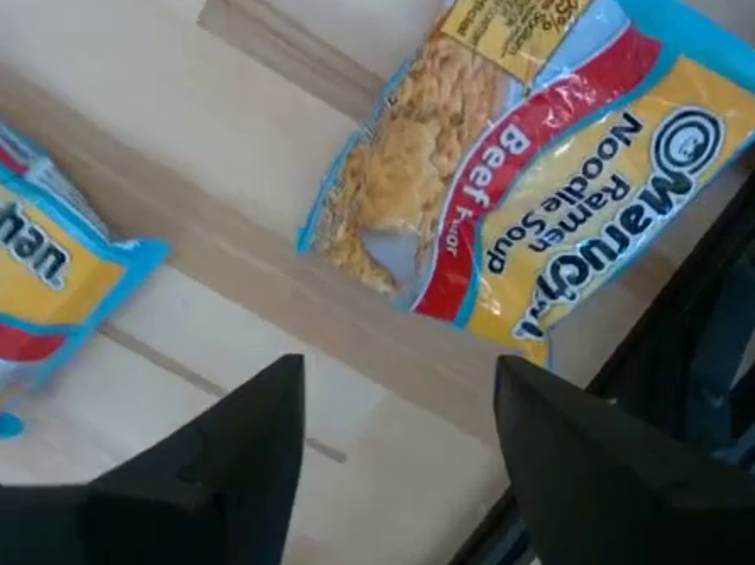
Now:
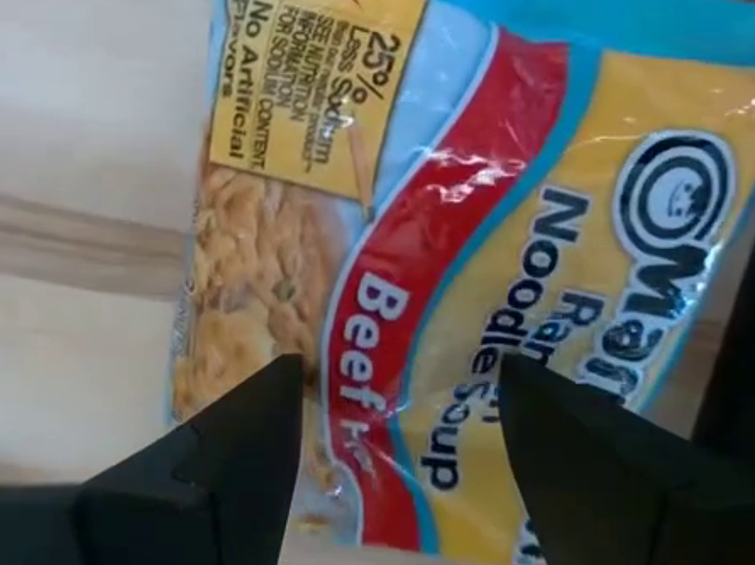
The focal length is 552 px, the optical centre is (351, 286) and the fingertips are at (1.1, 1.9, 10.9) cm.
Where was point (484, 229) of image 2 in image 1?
[584, 122]
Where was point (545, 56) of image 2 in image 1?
[649, 45]
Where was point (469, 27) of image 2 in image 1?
[617, 14]
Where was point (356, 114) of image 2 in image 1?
[541, 35]
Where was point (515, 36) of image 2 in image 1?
[637, 28]
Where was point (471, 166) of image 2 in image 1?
[588, 87]
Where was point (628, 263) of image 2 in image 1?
[650, 170]
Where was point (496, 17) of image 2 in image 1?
[632, 14]
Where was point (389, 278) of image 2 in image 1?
[523, 131]
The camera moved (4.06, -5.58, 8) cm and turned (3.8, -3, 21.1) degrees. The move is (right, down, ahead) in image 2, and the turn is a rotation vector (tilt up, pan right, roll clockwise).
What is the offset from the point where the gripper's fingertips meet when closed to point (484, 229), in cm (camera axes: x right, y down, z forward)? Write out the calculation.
In image 1: (584, 122)
Lens distortion: small
Without the rotation = (584, 122) rotated by (-3.8, 3, -21.1) degrees = (544, 80)
Parallax in y = 80 - 229 = -149 px
Pixels from centre = 80 - 286 = -206 px
Depth = (focal length * move down - pixels from centre * move ahead) / parallax = (552 * (-5.58) - (-206) * 8) / (-149) = (-3080.16 - (-1648)) / (-149) = -1432.16 / (-149) = 9.6 cm
Right of the camera = (x - centre x) * depth / focal length = (484 - 351) * 9.6 / 552 = 2.3 cm
Down from the camera = (y - centre y) * depth / focal length = (229 - 286) * 9.6 / 552 = -1.0 cm
Offset = (right, down, depth) - fingertips = (2.3, -1.0, 9.6) - (1.1, 1.9, 10.9) = (1.2, -2.9, -1.3) cm
Between the fingers? no
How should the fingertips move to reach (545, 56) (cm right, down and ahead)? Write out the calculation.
In image 1: (649, 45)
Lens distortion: too large to triangulate
Depth ~ 9.5 cm
Right of the camera = (x - centre x) * depth / focal length = (545 - 351) * 9.5 / 552 = 3.3 cm
Down from the camera = (y - centre y) * depth / focal length = (56 - 286) * 9.5 / 552 = -4.0 cm
Offset = (right, down, depth) - fingertips = (3.3, -4.0, 9.5) - (1.1, 1.9, 10.9) = (2.2, -5.9, -1.4) cm
Between the fingers? no
